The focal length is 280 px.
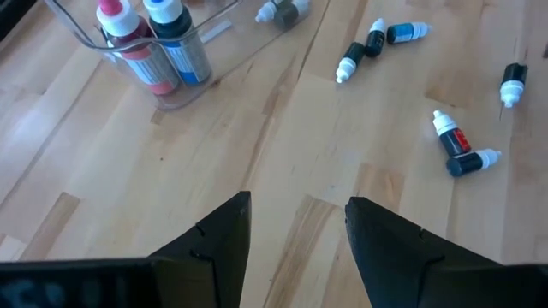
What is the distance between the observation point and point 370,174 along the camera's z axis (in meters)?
0.264

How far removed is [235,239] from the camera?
76mm

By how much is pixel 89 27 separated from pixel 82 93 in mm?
96

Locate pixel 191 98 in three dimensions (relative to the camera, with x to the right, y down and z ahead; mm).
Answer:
(-92, -63, 300)

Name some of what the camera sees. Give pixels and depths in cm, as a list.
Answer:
- food coloring bottles [453,140]: 25.6 cm

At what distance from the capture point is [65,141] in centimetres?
28.7

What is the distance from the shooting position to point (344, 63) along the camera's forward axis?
0.290m

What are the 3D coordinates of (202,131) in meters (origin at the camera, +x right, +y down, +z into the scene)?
(-0.076, -0.026, 0.286)

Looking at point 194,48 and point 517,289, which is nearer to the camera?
point 517,289

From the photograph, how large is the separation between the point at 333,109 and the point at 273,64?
8.6 centimetres

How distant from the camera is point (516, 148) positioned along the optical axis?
267mm

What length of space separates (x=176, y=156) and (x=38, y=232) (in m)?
0.143

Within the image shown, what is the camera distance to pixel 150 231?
253 mm

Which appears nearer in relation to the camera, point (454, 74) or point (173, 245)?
point (173, 245)

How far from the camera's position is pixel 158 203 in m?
0.262

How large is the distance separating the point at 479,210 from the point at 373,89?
5.99 inches

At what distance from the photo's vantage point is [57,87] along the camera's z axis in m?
0.311

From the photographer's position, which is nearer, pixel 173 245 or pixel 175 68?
pixel 173 245
